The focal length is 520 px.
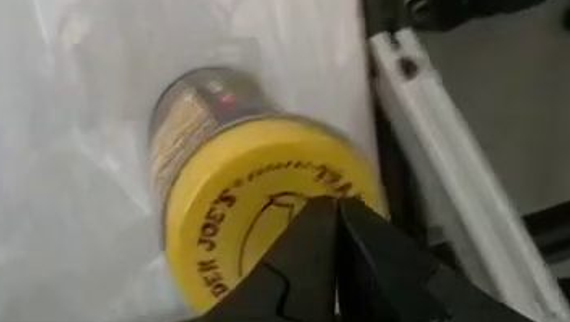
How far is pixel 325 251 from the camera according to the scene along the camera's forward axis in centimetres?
7.9

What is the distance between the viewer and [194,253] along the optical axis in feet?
0.401

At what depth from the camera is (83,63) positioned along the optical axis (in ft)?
0.684

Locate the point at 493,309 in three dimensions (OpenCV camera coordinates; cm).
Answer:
(2.5, 1.7, 6.2)

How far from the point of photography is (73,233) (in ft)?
0.742

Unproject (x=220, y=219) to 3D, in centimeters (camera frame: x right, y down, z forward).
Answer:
(-1.5, 1.3, 12.2)

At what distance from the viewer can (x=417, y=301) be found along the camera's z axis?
2.52 inches

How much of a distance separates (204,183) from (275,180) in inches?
0.65

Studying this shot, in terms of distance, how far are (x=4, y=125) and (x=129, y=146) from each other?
4.9 cm

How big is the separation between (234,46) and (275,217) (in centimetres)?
12.1

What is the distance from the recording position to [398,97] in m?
0.235

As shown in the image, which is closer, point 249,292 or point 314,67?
point 249,292

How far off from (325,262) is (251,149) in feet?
0.165

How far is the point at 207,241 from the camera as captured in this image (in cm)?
12.2

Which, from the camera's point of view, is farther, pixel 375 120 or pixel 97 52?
pixel 375 120

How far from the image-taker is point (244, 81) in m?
0.215

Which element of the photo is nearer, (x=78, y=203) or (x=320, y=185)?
(x=320, y=185)

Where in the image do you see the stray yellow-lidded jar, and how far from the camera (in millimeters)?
(254, 201), 124 millimeters
